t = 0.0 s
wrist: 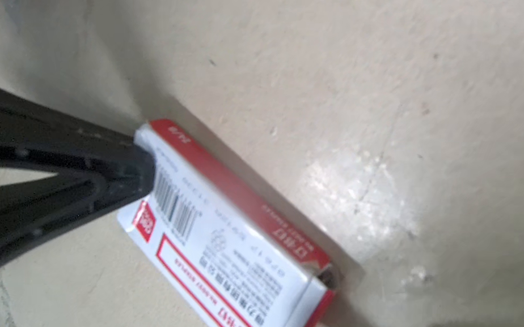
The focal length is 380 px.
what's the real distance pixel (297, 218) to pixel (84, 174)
6.2 centimeters.
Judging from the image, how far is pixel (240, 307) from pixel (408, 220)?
5.5 centimeters.
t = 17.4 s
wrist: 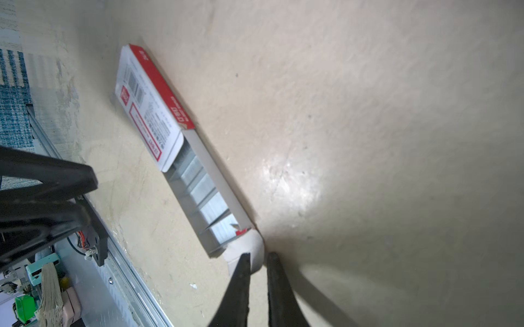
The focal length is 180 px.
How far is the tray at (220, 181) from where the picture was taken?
10.3 centimeters.
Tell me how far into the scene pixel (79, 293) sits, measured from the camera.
46.9 centimeters.
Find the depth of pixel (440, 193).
5.5 centimeters.
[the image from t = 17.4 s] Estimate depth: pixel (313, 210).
7.9 centimeters.
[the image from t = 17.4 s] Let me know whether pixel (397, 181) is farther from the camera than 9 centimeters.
No.
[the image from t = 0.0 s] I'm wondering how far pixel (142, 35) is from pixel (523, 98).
11.8 centimeters.
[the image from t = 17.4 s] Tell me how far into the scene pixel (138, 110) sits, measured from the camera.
12.3 centimeters.
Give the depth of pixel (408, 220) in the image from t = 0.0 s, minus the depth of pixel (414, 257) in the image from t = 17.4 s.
2.6 centimeters.
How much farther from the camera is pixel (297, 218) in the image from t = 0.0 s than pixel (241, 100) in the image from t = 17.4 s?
2.1 centimeters.
